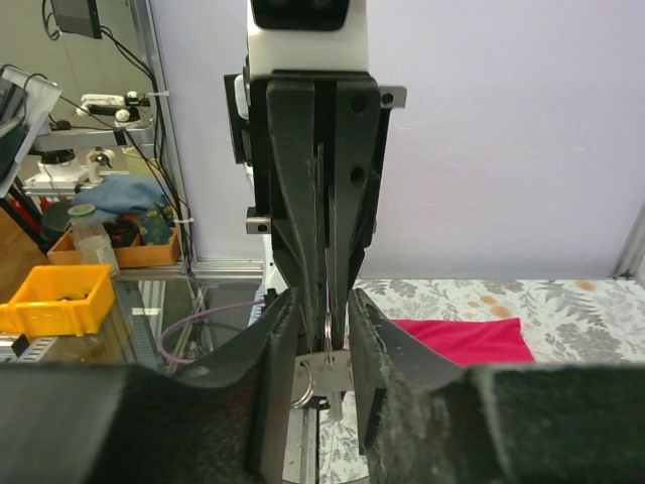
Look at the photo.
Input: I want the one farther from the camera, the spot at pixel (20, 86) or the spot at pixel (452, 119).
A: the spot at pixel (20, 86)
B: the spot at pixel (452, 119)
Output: B
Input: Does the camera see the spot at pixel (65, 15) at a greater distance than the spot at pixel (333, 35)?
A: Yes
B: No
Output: A
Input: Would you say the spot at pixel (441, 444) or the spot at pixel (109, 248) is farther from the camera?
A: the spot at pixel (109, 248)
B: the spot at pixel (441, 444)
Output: A
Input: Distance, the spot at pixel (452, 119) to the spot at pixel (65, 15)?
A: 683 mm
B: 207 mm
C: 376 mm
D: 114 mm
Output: A
